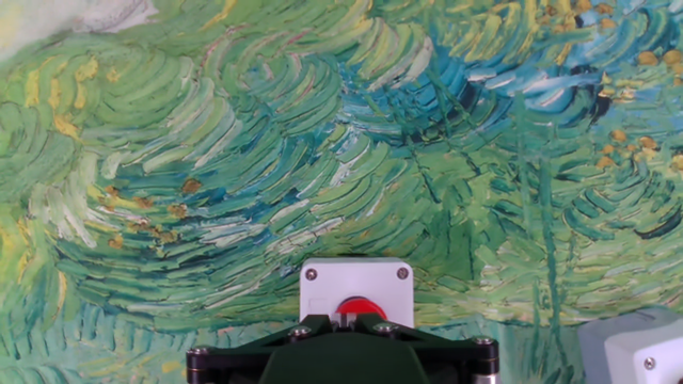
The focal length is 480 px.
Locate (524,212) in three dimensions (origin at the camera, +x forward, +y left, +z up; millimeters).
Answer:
(381, -141, -11)

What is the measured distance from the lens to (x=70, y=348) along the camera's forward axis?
363 mm

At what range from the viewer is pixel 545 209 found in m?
0.38

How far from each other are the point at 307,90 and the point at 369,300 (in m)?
0.17

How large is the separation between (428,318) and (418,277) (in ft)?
0.11

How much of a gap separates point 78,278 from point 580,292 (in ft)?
1.27

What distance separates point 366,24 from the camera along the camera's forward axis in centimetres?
37.7

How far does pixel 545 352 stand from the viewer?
38.0 cm

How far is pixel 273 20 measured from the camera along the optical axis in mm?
374

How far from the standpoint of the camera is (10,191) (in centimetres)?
36.1

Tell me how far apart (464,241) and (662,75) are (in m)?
0.21

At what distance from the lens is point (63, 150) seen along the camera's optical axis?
364 mm

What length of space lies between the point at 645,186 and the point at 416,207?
185mm

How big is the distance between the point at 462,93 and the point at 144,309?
296mm

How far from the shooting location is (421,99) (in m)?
0.38

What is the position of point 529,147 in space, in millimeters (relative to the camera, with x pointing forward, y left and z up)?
(382, -146, 41)

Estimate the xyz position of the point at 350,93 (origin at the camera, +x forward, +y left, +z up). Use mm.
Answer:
(376, -4, 83)

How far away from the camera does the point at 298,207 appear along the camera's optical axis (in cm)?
37.3
